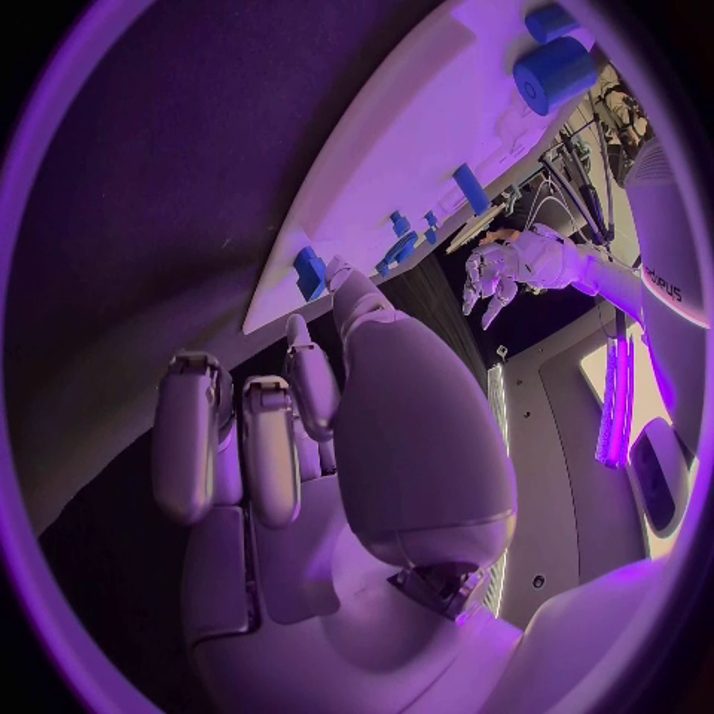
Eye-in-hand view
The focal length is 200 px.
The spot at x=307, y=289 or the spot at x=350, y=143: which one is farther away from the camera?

The farther one is the spot at x=307, y=289.

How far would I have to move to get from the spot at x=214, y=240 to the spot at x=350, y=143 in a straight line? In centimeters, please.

Just about 7.2 cm.

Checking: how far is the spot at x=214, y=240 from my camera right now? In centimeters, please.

Its depth is about 7.8 cm.

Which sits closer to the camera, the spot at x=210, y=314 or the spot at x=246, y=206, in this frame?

The closer one is the spot at x=246, y=206.

